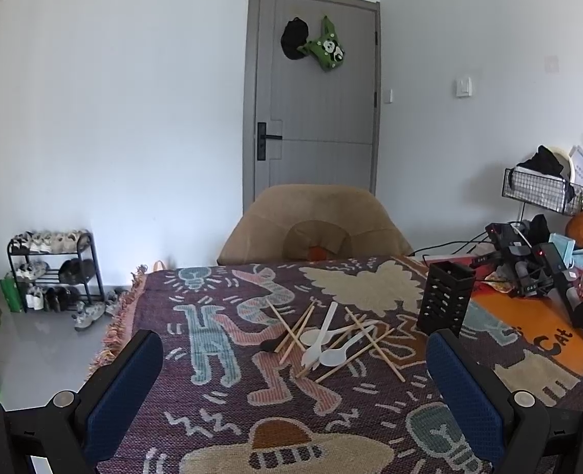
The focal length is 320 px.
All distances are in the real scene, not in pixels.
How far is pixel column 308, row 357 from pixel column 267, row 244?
20.8 in
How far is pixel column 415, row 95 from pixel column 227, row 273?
55.5 in
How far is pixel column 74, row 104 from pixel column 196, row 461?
79.5 in
